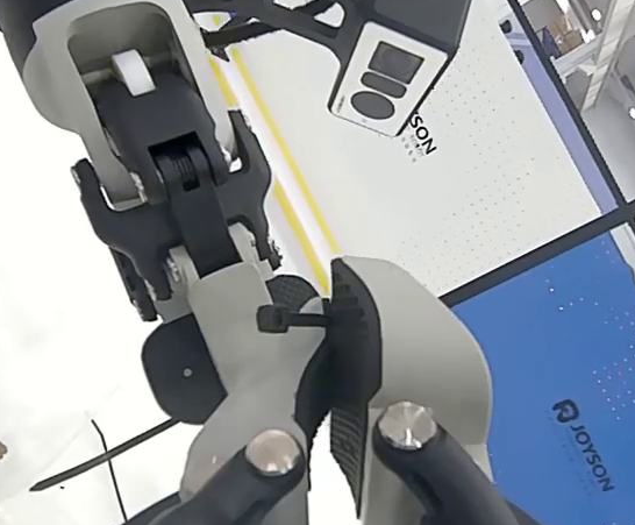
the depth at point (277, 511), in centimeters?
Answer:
7.8cm.
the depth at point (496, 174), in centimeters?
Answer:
173.4cm.
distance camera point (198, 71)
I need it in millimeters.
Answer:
154mm.
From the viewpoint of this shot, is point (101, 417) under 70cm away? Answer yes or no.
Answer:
Yes.
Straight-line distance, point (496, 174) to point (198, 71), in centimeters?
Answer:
169.6cm.
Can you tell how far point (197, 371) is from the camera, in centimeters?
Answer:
16.8cm.
